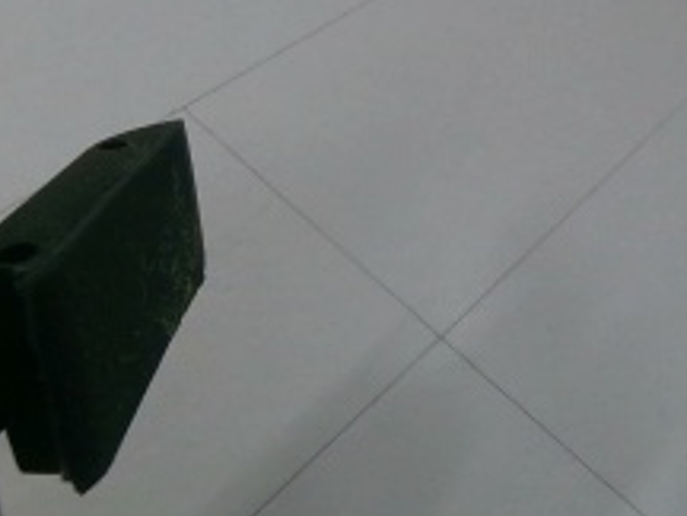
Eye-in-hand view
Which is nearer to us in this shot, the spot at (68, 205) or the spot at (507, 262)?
spot at (68, 205)
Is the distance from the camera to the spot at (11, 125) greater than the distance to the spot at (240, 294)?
Yes
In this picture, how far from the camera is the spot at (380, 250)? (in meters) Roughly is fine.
0.15
